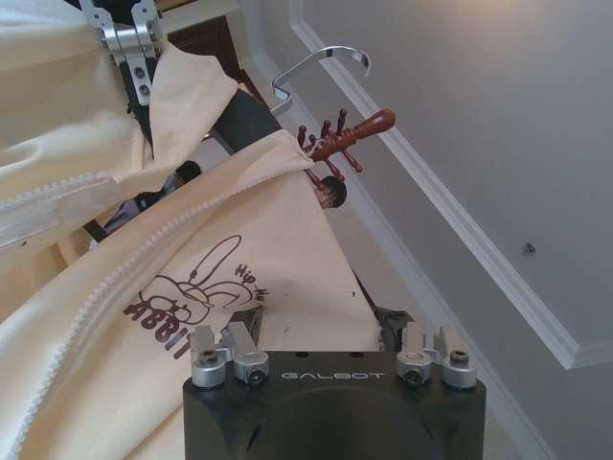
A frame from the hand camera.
- So how far away from us is point (386,53) in this picture in meters? Answer in JSON.
- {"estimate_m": 2.87}
- which is deeper point (183,25) or point (540,366)
Answer in JSON.
- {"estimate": "point (183,25)"}
- I'm trying to figure out if point (514,129) or point (441,128) is closer to the camera. Which? Answer in JSON.
- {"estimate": "point (514,129)"}
- Looking at this photo, what's the depth of point (562,225) in meters? Answer in JSON.
- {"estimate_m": 2.10}
- please estimate depth for point (440,172)
Measure in meters. Answer in JSON.
- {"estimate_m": 2.94}
- distance point (183,25) and point (514,129)
Measure in meters. Answer in JSON.
- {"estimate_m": 3.84}
